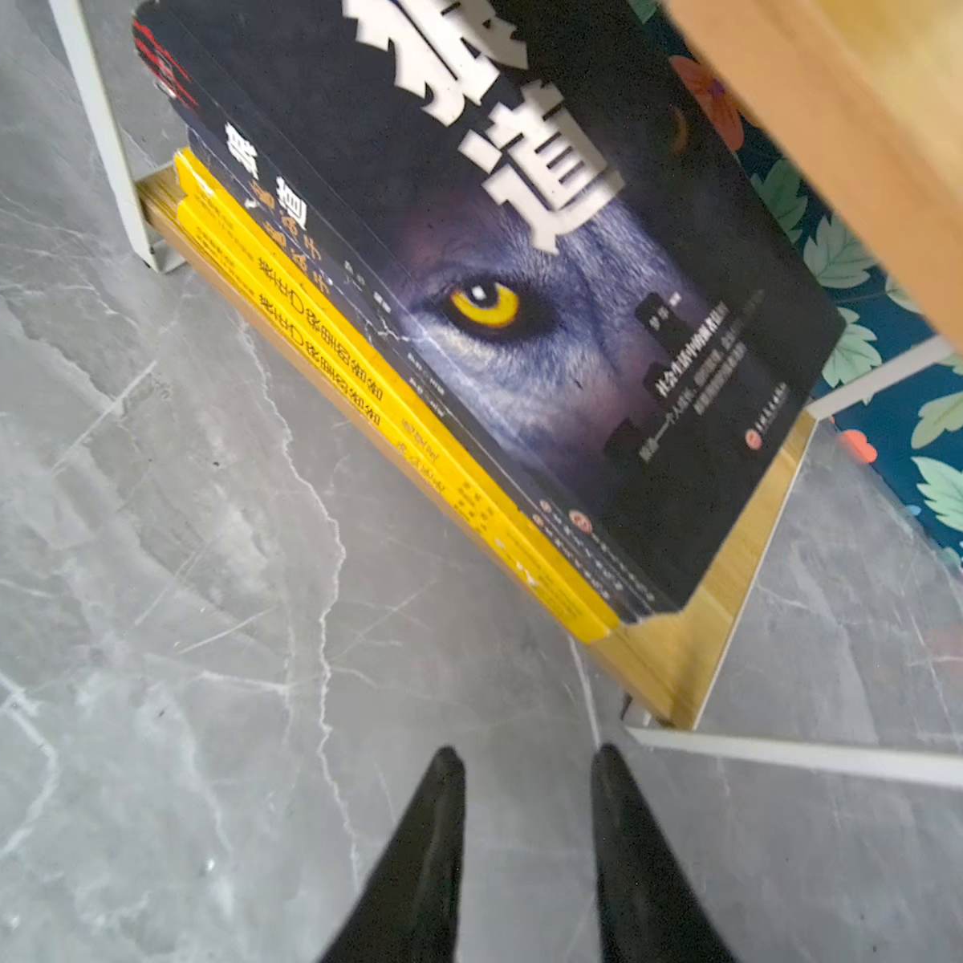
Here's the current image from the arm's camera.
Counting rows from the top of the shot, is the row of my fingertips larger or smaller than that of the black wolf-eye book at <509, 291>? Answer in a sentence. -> The row number is larger for the fingertips.
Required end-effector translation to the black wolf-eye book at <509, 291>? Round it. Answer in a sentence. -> The TCP reaches the black wolf-eye book at <509, 291> after a tool-frame translation of 0 centimeters to the left, 6 centimeters up and 11 centimeters forward.
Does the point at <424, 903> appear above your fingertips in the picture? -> No.
